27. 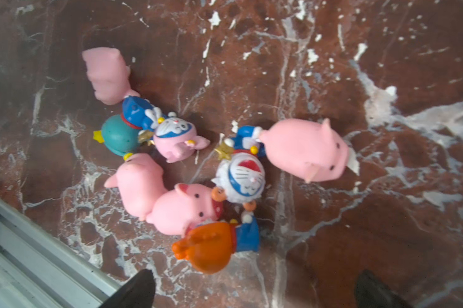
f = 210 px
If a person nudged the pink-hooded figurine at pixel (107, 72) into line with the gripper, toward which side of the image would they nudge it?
Right
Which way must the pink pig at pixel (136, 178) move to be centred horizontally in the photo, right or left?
Right
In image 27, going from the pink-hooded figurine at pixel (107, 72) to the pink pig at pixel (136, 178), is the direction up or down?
Down
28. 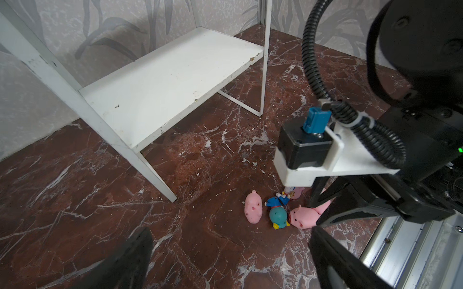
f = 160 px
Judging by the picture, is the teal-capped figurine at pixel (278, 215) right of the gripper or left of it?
Right
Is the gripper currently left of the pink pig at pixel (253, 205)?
Yes
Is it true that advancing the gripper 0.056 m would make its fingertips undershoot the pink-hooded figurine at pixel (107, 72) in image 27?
Yes
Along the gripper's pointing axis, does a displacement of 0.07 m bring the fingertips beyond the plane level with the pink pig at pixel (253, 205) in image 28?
No
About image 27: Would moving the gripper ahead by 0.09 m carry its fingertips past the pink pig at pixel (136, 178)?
Yes
